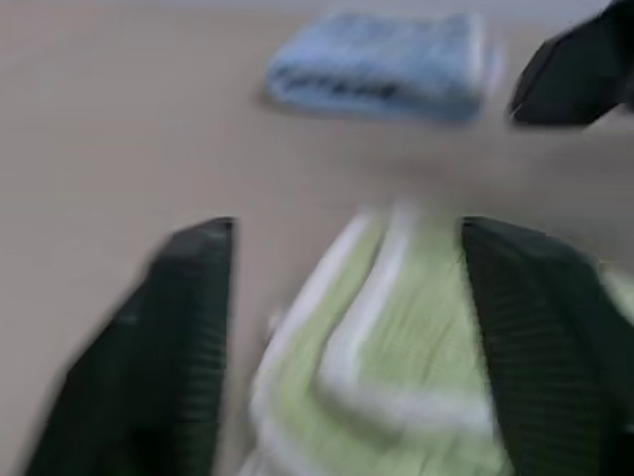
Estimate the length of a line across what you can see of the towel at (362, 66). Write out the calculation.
True size ≈ 15.8 cm
Opposite edges: (270, 65), (500, 68)
Size in pixels = √((500 − 270)² + (68 − 65)²) = 230 px
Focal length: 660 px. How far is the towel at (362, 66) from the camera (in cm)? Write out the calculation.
Depth = focal length × true size / size in pixels = 660 × 15.8 / 230 = 45.3 cm
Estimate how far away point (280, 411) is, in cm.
21.0
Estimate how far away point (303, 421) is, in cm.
20.7
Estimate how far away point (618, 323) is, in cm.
6.9
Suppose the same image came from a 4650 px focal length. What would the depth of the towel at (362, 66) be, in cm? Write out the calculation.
Depth = focal length × true size / size in pixels = 4650 × 15.8 / 230 = 319.4 cm
